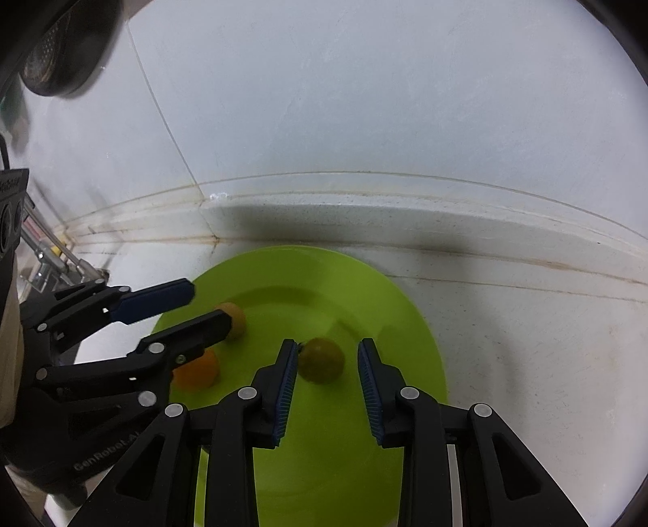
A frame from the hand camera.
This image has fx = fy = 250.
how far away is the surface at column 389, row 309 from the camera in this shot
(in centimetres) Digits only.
15
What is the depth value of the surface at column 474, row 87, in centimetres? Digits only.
9
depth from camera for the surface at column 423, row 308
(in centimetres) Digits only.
17
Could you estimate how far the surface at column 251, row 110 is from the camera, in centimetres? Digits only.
14
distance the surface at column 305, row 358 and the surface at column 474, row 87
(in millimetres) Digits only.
186
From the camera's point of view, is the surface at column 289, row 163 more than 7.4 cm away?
yes
